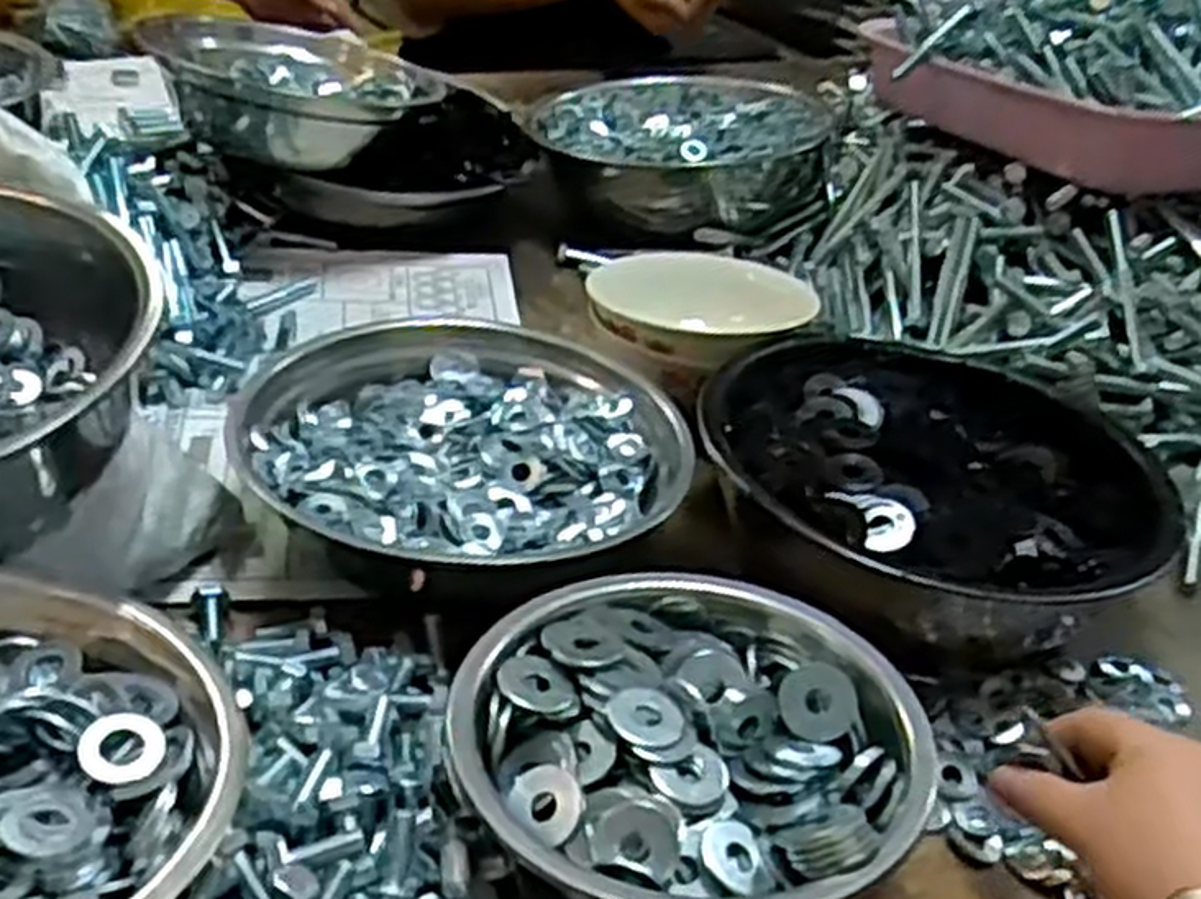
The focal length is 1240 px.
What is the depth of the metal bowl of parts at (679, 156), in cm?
100.6
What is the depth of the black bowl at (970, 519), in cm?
64.3
